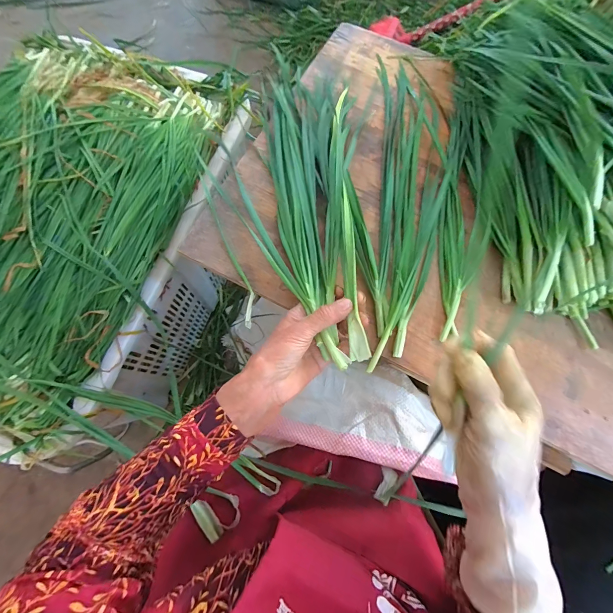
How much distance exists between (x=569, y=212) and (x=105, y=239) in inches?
21.47

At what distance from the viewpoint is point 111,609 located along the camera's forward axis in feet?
0.669

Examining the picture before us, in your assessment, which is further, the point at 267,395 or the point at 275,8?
the point at 275,8

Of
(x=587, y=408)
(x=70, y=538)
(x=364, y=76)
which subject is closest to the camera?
(x=70, y=538)

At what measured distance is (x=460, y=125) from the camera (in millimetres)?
410

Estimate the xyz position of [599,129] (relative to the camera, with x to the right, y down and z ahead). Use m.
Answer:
(0.281, -0.170, 0.294)

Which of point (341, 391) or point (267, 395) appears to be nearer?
point (267, 395)

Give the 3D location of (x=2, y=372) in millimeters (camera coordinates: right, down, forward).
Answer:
(-361, 78, 364)

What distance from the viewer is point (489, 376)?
196 millimetres

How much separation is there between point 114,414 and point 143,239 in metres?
0.295

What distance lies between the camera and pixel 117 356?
0.417 metres

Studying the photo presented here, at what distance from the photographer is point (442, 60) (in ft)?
1.453

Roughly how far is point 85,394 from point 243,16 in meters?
1.403

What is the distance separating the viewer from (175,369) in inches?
26.17

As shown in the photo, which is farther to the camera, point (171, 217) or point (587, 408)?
point (171, 217)

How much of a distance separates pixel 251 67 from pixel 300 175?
107.4 centimetres

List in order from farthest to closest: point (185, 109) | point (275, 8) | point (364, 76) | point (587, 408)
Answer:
point (275, 8) → point (185, 109) → point (364, 76) → point (587, 408)

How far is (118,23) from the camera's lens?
1248mm

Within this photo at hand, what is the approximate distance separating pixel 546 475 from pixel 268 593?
14.06 inches

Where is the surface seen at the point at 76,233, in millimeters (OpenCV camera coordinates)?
(-308, -98, 411)

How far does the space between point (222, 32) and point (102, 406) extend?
138.0 cm

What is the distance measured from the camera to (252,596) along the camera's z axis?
21.6 cm

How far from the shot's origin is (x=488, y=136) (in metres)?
0.377
